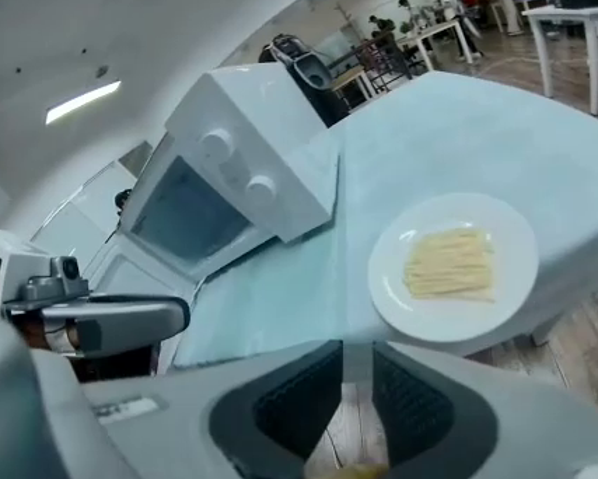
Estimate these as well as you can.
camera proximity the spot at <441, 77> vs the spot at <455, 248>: the spot at <455, 248>
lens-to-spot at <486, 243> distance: 5.1 in
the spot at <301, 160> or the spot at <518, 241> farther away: the spot at <301, 160>
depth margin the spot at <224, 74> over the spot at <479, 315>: 3.7 in
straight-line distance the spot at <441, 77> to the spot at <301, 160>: 23.0 in
